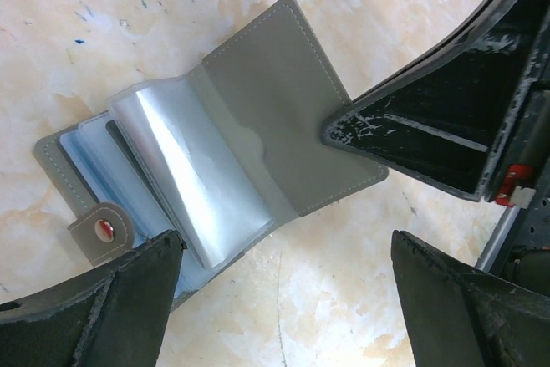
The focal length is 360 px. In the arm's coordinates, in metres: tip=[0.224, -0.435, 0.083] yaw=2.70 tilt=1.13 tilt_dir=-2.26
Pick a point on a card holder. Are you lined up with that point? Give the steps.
Card holder: pixel (204, 155)
Where the gripper would land, going straight down: (241, 246)
Offset right in the image ≈ -0.023 m
Offset up in the image ≈ 0.047 m
Image right, in the arm's axes = (cos(yaw), sin(yaw)) = (cos(2.70), sin(2.70)) = (-0.904, 0.427)
Image up, in the arm's axes = (-sin(yaw), cos(yaw)) = (-0.427, -0.904)
Move = offset right × image right + offset up × image up = -0.023 × (-0.904, 0.427) + 0.047 × (-0.427, -0.904) = (0.001, -0.052) m
New position = tip + move = (0.224, -0.435) + (0.001, -0.052) = (0.225, -0.487) m
Distance to move = √(0.001² + (-0.052)²) = 0.052 m
Lined up (within 0.02 m)? 0.052 ≥ 0.02, so no
